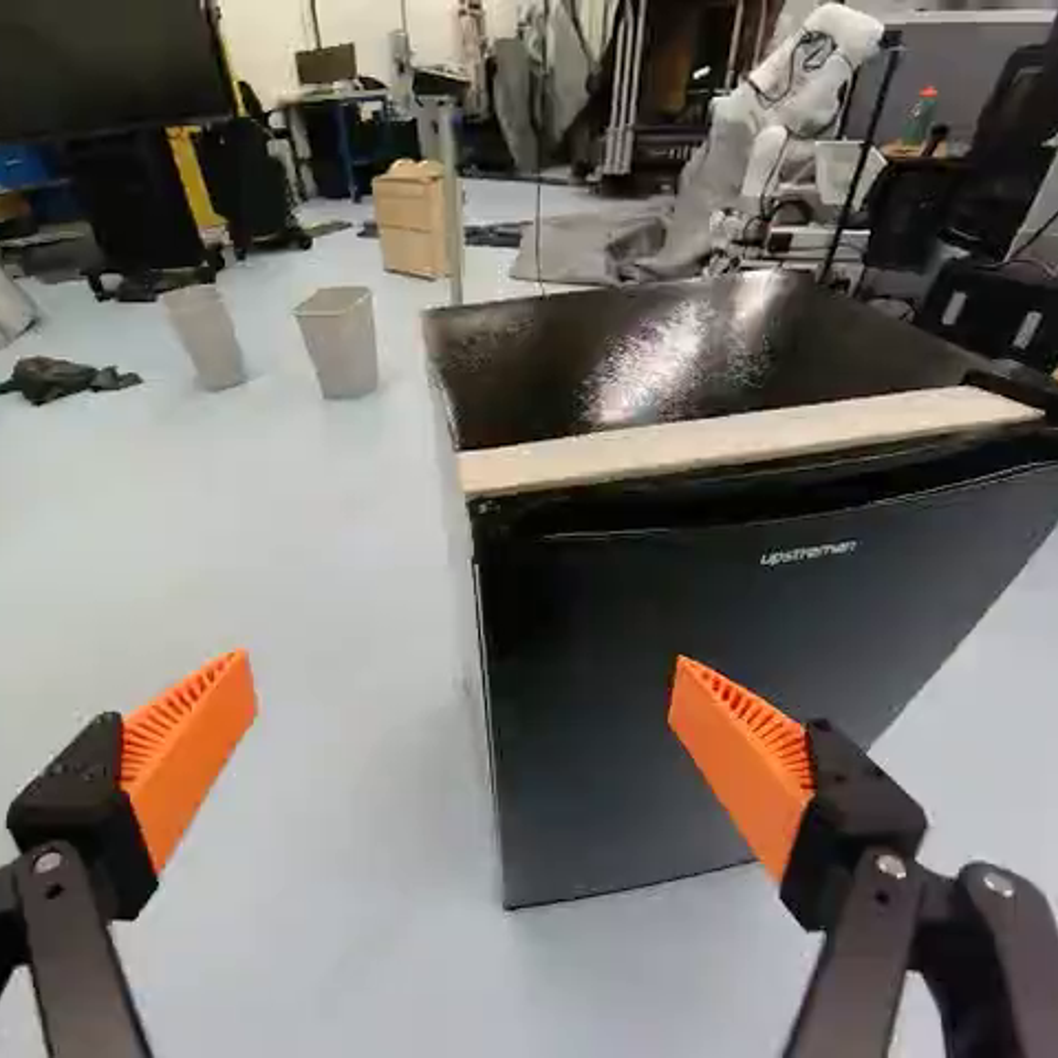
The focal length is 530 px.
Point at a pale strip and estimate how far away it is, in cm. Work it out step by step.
Position in the image: (754, 439)
Edge pixels: (459, 476), (1021, 403)
Span in pixels = sqrt((1021 - 459)^2 + (476 - 403)^2) = 567 px
True span: about 42.3 cm
Distance from the camera = focal length * true span / span in pixels = 530 * 42.3 / 567 = 39.5 cm
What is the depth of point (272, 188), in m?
4.34
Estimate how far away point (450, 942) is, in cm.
81.1
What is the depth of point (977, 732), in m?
1.00
